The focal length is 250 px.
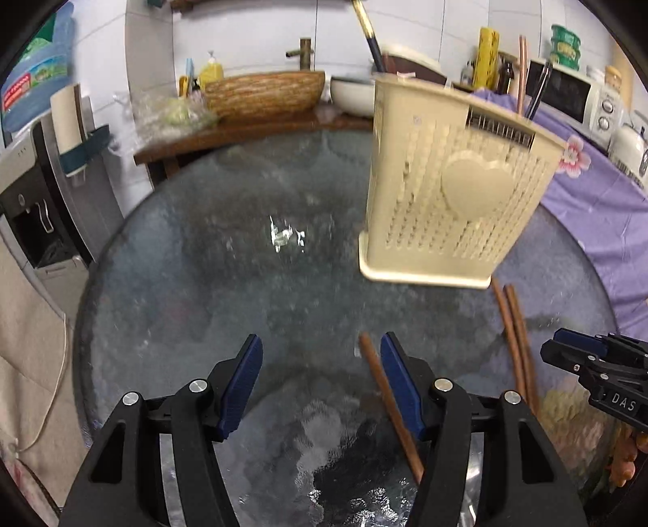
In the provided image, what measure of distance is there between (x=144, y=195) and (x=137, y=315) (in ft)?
2.325

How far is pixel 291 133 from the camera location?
0.508m

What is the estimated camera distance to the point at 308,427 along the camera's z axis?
0.426 ft

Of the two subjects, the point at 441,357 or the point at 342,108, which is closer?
the point at 441,357

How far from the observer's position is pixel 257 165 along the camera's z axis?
0.375 meters

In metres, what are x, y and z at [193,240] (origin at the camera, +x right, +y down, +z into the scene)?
(-0.141, -0.035, 0.242)

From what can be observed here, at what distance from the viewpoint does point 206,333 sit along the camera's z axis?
0.558 feet

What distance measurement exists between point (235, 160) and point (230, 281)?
29.5 cm

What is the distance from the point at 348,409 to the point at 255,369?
7.2 centimetres

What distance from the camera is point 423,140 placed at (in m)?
0.117

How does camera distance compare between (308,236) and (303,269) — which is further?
(308,236)

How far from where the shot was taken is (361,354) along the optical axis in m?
0.165

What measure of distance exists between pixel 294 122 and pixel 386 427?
66.8 cm

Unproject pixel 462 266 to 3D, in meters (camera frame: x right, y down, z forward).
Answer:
(0.119, -0.005, 0.191)

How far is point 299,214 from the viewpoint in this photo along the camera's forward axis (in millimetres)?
276

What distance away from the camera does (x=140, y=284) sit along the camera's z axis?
197mm

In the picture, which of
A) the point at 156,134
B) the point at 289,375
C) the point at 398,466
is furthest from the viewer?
the point at 156,134
